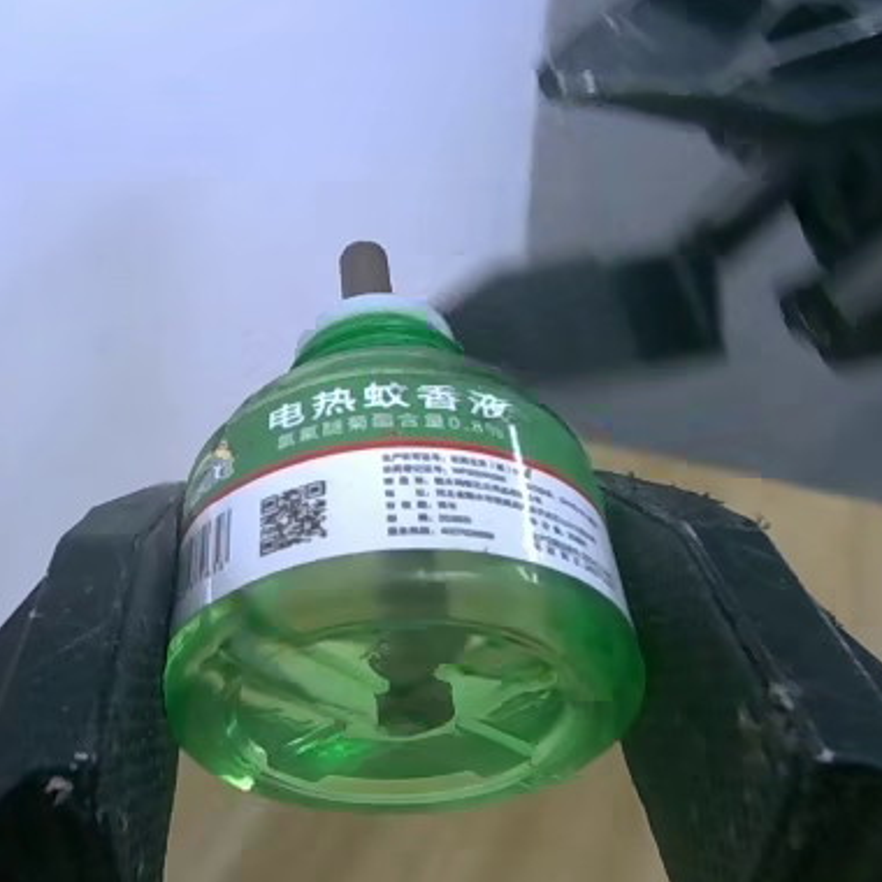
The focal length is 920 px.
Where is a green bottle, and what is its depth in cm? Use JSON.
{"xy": [405, 637], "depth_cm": 7.0}
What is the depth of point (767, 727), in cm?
6.0
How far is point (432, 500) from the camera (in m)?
0.072
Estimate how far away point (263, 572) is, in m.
0.071
